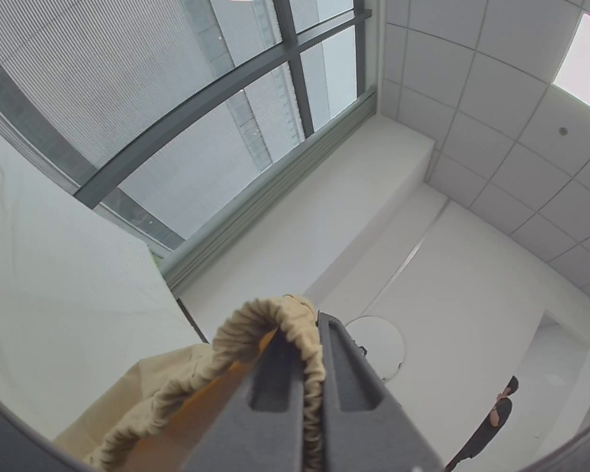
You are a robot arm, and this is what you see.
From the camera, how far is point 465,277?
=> approximately 238 cm
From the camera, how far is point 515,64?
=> approximately 107 cm
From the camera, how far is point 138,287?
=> approximately 98 cm
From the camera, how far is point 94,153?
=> approximately 112 cm
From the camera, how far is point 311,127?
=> approximately 218 cm
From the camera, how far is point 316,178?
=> approximately 233 cm
